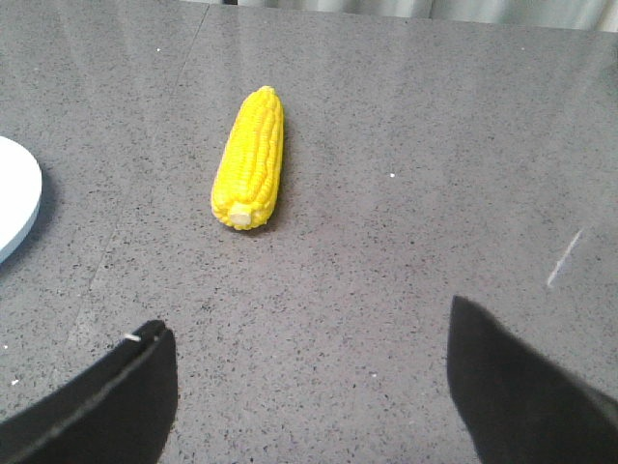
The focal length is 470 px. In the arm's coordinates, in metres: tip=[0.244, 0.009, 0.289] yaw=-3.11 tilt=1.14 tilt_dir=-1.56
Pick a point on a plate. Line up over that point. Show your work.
Plate: at (20, 171)
Spot straight below the gripper: below the picture
Gap right in the picture ~ -0.236 m
Gap up in the picture ~ 0.251 m
Picture right, in the arm's axes = (cos(yaw), sin(yaw)) = (cos(-3.11), sin(-3.11)) = (-1.000, -0.032)
Picture up, in the arm's axes = (-sin(yaw), cos(yaw)) = (0.032, -1.000)
Move = gap right * picture right + gap up * picture up = -0.236 * (-1.000, -0.032) + 0.251 * (0.032, -1.000) = (0.244, -0.243) m
Goal = tip + move = (0.244, 0.009) + (0.244, -0.243) = (0.488, -0.234) m
Length of the move = sqrt(0.244**2 + (-0.243)**2) = 0.344 m
Lined up already (within 0.02 m)? 0.344 >= 0.02, so no
